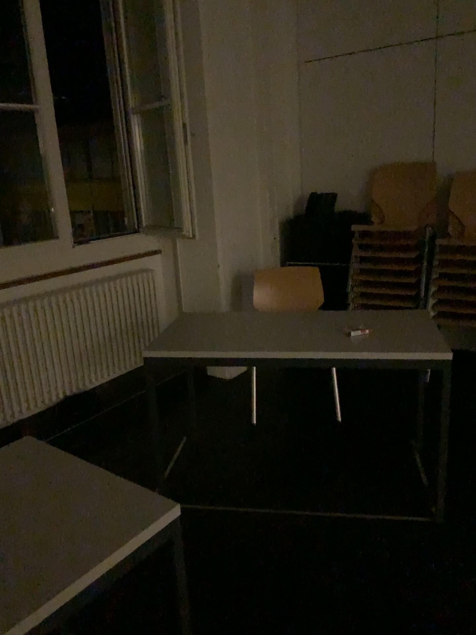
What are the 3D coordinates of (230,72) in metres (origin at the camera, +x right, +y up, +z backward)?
(-0.04, 1.55, -3.43)

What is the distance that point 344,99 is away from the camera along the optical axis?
3.80m

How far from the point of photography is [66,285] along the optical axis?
2.99m

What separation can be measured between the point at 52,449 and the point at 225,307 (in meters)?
2.37

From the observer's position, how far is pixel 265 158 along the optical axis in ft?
12.8

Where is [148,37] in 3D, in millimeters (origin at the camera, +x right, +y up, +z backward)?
(-529, 1638, -3156)

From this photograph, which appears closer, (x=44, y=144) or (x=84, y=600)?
(x=84, y=600)

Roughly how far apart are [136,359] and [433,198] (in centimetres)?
230

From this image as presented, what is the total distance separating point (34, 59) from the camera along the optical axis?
284 centimetres

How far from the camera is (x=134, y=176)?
3521mm

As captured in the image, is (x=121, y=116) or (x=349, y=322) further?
(x=121, y=116)

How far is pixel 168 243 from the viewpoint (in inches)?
144

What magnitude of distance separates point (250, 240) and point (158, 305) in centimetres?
80

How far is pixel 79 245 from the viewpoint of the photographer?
3.25m

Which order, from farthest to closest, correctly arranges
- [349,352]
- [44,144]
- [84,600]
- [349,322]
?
[44,144]
[349,322]
[349,352]
[84,600]

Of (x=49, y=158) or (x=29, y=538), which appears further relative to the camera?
(x=49, y=158)

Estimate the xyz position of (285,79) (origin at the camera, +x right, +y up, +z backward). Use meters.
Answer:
(0.36, 1.71, -3.90)

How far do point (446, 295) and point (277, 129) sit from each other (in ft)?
5.79

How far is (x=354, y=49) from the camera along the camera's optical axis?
12.1ft

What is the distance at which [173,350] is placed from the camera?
6.97 feet

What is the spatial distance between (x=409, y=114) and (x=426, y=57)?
0.36 meters

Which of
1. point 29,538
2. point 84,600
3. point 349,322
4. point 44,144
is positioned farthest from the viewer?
point 44,144

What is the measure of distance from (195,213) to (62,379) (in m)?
1.29
